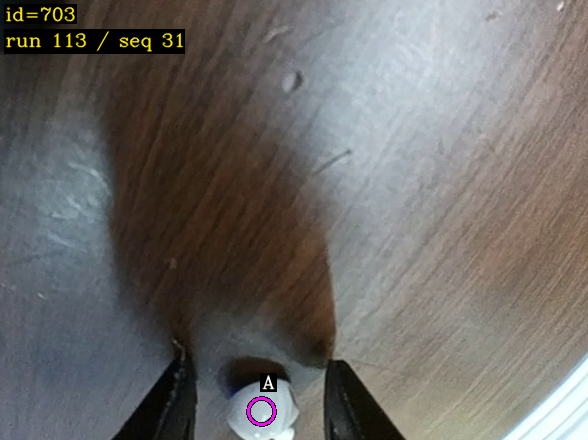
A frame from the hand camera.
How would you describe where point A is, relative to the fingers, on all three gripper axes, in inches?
Right 0.0 inches, down 0.2 inches and back 0.3 inches
